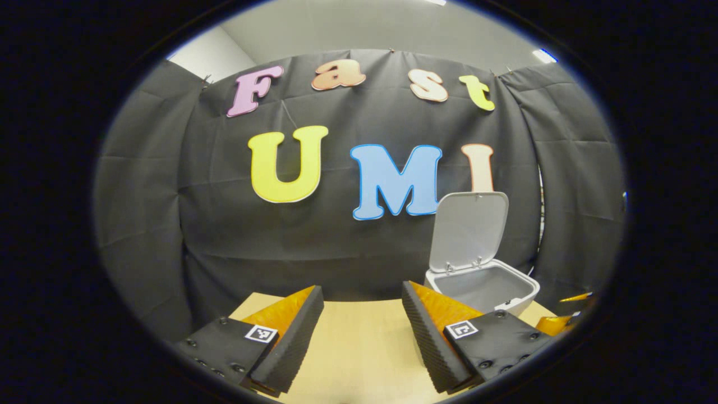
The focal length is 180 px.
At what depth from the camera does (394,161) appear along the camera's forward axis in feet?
2.361

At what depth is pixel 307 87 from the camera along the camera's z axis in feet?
2.213

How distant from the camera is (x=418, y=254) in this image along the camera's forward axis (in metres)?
0.753

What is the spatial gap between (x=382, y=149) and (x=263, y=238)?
68.0 cm

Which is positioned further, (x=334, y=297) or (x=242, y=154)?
(x=334, y=297)

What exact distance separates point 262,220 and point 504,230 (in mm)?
1212

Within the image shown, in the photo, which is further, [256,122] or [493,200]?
[256,122]

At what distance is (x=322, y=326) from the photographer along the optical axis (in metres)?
0.502

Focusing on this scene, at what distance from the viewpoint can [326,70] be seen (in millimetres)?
671

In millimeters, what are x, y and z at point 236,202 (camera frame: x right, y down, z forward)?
(-560, -14, 689)

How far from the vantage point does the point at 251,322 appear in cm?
6.7

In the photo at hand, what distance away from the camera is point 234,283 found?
72.5 centimetres

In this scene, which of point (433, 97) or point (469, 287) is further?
point (433, 97)

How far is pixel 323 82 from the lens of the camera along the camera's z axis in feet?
2.223

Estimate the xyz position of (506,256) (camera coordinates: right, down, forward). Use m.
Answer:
(0.846, 0.329, 0.730)

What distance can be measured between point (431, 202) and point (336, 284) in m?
0.600

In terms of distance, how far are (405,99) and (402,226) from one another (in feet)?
2.216

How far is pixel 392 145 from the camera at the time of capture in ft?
2.341

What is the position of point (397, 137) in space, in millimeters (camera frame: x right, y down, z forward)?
(171, -332, 711)

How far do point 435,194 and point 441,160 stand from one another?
0.180 metres

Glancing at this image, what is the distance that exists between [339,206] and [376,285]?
454mm
